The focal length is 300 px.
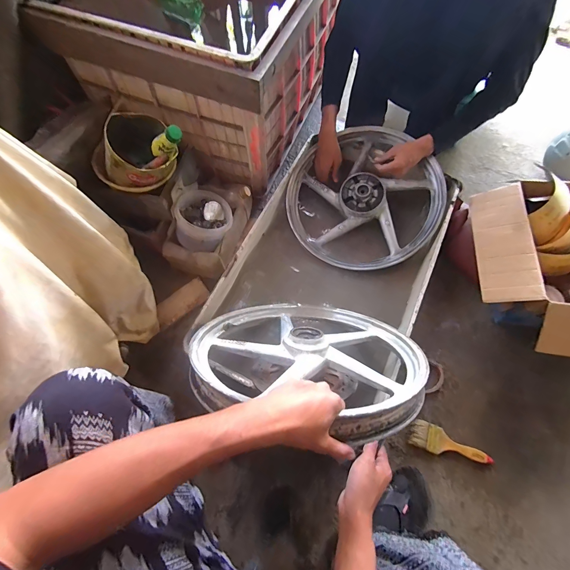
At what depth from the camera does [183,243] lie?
0.826 metres

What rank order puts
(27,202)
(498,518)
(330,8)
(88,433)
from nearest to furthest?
(88,433) → (27,202) → (498,518) → (330,8)

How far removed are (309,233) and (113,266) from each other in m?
0.522

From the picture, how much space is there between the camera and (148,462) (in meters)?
0.278

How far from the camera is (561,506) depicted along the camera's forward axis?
26.16 inches

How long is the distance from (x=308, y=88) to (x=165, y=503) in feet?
3.735

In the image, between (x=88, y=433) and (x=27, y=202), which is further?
(x=27, y=202)

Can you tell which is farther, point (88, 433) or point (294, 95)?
point (294, 95)

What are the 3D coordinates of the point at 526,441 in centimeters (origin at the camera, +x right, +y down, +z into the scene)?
(59.0, 38.2, 72.3)

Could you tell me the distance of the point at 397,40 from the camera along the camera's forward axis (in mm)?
810

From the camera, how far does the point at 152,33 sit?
0.639m

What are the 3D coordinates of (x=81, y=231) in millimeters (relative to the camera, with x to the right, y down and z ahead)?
(-386, -101, 561)

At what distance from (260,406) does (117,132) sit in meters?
0.725

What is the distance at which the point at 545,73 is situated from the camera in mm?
1418

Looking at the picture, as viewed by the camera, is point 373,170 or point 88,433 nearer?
point 88,433

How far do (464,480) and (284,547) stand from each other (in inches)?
16.94

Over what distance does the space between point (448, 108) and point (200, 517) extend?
1121 millimetres

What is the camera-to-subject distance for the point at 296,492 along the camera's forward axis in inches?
26.79

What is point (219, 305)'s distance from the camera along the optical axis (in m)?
0.790

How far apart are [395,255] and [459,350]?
30.1 cm

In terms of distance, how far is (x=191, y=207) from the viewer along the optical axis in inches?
32.87

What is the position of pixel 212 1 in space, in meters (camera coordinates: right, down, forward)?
(-0.210, -0.821, 0.857)

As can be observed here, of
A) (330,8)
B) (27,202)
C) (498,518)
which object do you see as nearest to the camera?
(27,202)
